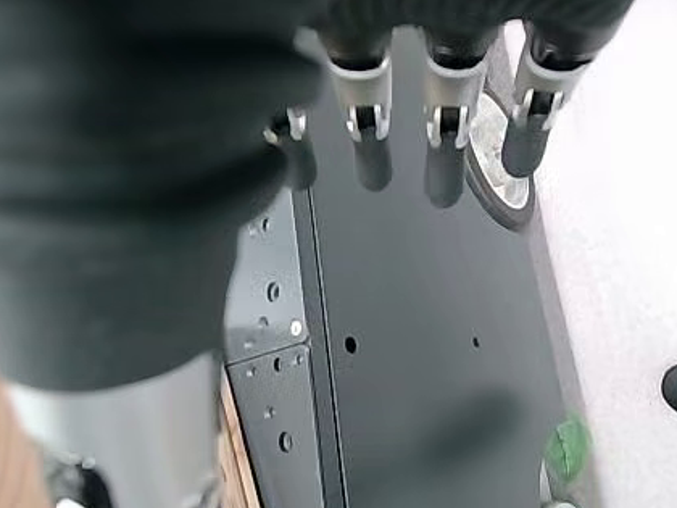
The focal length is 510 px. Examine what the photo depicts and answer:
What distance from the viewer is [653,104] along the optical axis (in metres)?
0.594

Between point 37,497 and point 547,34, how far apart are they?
27.6cm

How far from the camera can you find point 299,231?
0.328 m

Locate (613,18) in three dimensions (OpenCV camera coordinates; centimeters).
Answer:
(4.8, -4.1, 9.0)

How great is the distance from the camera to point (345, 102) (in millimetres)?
155

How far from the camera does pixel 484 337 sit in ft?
1.518

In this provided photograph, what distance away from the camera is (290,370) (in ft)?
1.013

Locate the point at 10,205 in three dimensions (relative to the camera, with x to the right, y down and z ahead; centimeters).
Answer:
(-3.2, -0.4, 5.3)

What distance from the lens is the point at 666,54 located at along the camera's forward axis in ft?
1.946

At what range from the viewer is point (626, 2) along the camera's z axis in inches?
3.34

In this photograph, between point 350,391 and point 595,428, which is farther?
point 595,428

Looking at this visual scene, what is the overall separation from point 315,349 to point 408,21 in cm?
24.1

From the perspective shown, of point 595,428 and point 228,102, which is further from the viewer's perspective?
point 595,428

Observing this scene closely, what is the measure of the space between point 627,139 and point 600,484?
16.40 inches

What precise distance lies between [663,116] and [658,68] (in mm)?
60

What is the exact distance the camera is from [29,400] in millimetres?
67

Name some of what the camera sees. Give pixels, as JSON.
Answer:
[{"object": "dark platform", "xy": [405, 368]}]

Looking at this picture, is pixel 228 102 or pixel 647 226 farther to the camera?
pixel 647 226
